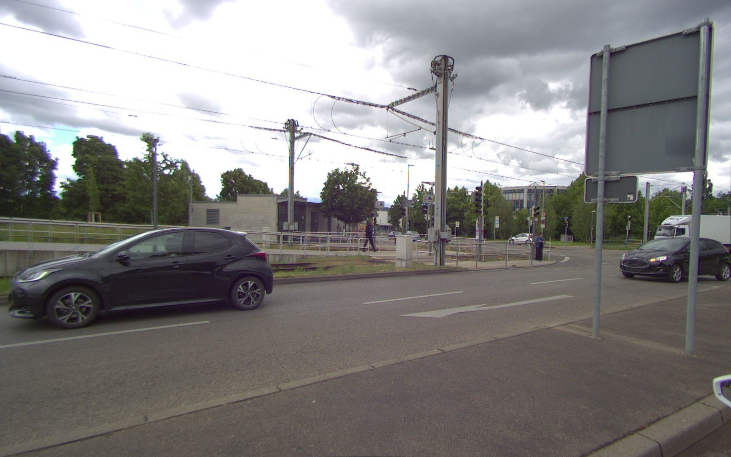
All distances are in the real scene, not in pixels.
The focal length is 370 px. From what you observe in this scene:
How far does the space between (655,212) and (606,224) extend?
1098 cm

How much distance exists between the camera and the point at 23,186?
119 feet

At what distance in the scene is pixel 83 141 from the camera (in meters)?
36.5

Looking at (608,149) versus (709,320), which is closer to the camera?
(608,149)

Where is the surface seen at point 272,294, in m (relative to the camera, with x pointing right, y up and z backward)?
(-2.04, -1.29, -7.94)

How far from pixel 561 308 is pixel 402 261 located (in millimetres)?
7107

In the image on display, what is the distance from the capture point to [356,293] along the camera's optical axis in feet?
27.9

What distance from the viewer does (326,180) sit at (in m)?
36.7

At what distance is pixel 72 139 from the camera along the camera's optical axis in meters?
36.2

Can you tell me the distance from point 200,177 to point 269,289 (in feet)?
143

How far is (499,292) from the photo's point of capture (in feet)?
29.5

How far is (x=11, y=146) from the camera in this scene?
31.5 meters

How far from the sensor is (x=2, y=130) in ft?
102

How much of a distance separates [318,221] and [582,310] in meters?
33.4

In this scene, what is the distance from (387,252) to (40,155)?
36656 millimetres

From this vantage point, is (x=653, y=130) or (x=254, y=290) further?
(x=254, y=290)

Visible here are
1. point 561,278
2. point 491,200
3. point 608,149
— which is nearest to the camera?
point 608,149

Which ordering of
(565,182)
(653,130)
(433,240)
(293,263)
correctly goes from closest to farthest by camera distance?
(653,130) < (433,240) < (293,263) < (565,182)

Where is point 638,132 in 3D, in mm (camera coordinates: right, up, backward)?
(3435, 1201, -4762)

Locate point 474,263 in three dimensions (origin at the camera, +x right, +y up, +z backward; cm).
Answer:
(436, -129, -1544)

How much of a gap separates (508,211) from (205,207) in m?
51.8

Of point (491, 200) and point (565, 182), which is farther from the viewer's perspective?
point (565, 182)

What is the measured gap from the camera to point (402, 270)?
12670mm
